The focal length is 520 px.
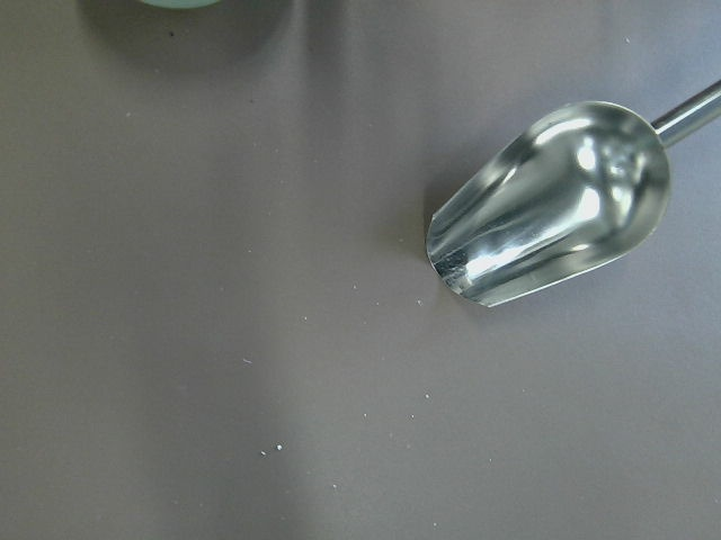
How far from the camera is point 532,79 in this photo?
34.6 cm

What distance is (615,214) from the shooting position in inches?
12.62

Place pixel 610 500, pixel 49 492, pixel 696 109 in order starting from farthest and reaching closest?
pixel 610 500, pixel 49 492, pixel 696 109

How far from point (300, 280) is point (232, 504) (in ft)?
0.501

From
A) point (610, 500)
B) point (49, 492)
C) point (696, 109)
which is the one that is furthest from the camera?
point (610, 500)

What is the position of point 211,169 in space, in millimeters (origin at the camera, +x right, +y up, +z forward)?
(-97, 64, 334)

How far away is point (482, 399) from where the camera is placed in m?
0.349

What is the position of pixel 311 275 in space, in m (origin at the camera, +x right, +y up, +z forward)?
(-0.033, -0.004, 0.339)

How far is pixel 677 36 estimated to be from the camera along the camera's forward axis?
1.156 ft

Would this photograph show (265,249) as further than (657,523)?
No

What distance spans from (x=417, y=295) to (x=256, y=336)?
109mm

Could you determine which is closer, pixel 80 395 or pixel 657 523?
pixel 80 395

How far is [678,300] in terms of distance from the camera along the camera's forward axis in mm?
357

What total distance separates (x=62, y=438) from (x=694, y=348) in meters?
0.424

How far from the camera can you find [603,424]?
1.166 feet

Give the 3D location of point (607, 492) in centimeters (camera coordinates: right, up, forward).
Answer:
(16.9, -15.4, 35.7)

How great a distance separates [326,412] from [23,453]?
19.4 cm

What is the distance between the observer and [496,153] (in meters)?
0.347

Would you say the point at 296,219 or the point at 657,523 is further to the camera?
the point at 657,523

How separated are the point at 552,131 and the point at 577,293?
11.0 centimetres

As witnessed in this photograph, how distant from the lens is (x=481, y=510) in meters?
0.351

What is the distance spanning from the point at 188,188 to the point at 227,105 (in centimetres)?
5.9

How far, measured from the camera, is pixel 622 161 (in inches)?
12.47
